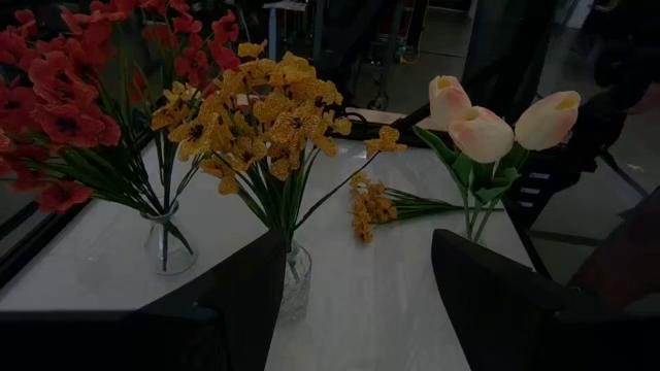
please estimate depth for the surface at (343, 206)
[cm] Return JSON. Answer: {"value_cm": 59.9}
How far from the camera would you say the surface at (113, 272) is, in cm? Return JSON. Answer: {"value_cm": 44.1}
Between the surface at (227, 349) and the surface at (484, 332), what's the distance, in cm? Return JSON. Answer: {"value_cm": 5.7}
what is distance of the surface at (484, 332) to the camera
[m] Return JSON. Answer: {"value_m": 0.077}
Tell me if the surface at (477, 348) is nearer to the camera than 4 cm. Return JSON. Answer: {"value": false}
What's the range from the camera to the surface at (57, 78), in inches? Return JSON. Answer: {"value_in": 8.9}
